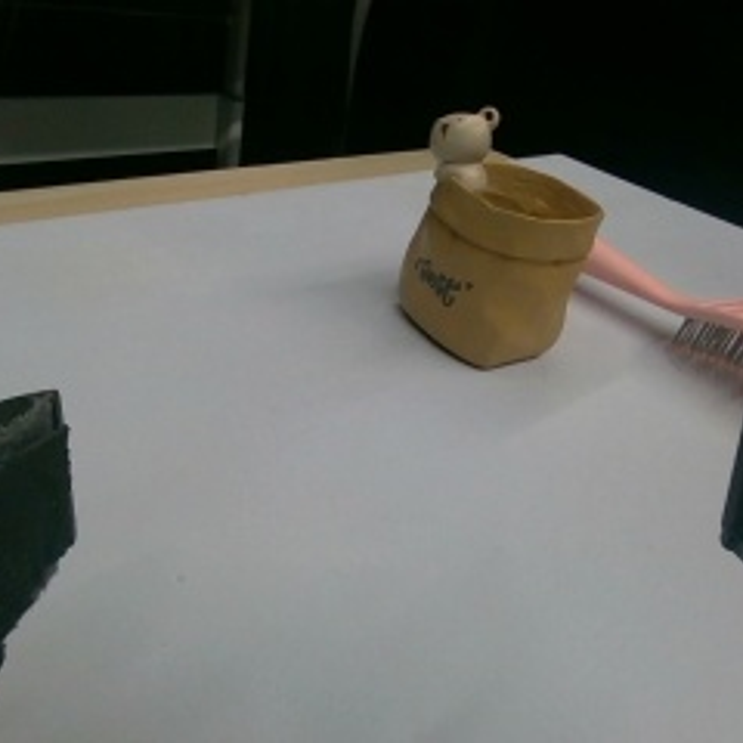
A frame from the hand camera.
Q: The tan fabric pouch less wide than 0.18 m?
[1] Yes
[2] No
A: [1]
